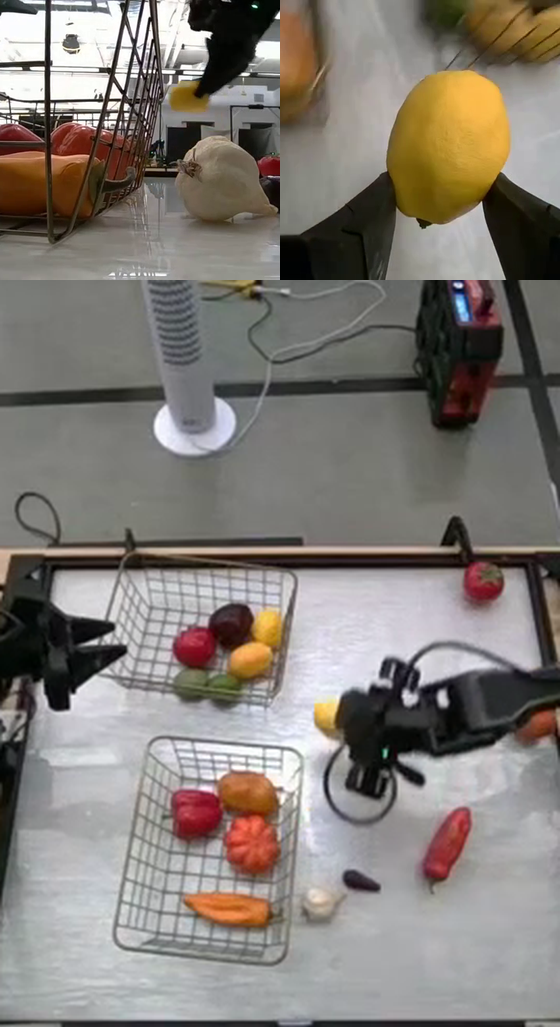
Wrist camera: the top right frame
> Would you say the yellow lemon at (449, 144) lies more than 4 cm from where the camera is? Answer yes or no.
yes
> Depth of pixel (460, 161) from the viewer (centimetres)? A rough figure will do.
9 cm
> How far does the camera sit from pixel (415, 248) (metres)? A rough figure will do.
0.23 m
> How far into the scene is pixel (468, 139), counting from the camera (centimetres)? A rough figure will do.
9 cm
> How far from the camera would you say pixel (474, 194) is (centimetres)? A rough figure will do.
9 cm
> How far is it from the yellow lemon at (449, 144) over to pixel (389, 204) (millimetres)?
29 mm
